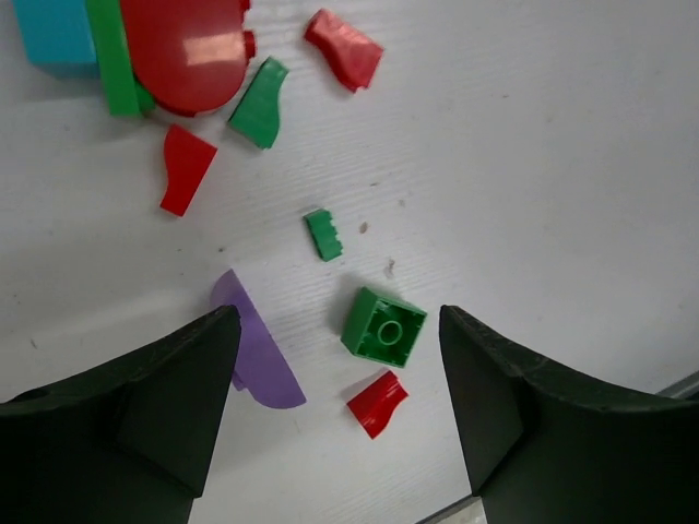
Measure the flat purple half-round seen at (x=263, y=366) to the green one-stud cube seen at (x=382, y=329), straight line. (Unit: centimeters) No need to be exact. 7 cm
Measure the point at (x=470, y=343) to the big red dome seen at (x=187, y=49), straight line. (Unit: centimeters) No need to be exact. 13 cm
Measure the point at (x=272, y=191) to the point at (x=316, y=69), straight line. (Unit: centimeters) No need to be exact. 6 cm
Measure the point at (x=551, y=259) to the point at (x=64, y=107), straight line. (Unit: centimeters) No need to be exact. 27 cm
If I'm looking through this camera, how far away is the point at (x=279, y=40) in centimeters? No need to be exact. 18 cm
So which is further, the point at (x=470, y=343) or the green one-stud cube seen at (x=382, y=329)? the green one-stud cube seen at (x=382, y=329)
